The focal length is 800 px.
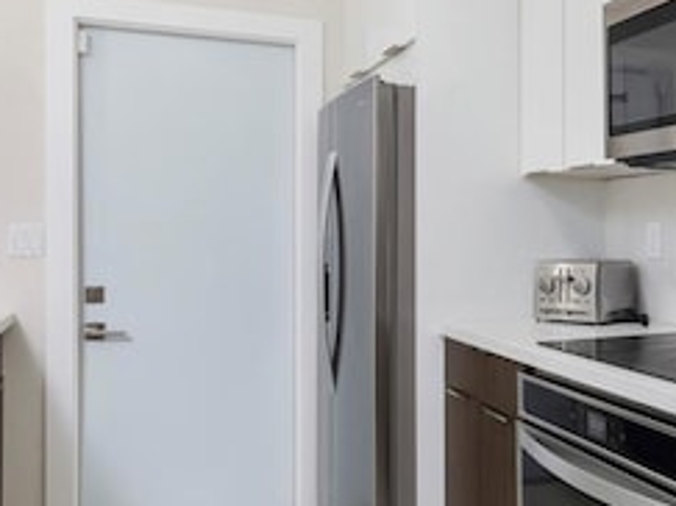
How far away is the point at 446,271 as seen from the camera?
2.55 meters

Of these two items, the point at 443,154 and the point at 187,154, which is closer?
the point at 443,154

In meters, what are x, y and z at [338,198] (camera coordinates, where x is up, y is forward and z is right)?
(0.19, 2.83, 0.02)

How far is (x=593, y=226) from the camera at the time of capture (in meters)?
2.67

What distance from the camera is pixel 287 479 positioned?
3.40 metres

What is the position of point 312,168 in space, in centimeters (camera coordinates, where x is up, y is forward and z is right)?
(34, 337, -7)

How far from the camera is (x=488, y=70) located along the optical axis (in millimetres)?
2573

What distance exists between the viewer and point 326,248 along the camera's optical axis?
2.95 m

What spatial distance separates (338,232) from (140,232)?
2.86ft

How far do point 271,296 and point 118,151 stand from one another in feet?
2.58

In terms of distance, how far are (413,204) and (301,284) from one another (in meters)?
0.98

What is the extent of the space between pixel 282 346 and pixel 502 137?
4.40ft

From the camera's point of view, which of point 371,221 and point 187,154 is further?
point 187,154

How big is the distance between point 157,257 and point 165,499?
936 millimetres

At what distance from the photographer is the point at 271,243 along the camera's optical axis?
11.1 ft

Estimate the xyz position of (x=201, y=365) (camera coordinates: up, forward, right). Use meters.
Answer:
(-0.44, 3.34, -0.50)

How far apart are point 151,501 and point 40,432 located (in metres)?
0.48

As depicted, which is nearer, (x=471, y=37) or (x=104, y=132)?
(x=471, y=37)

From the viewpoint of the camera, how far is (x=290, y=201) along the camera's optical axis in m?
3.39

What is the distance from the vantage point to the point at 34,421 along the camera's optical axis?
3.18 m

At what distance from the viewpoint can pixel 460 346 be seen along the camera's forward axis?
241cm
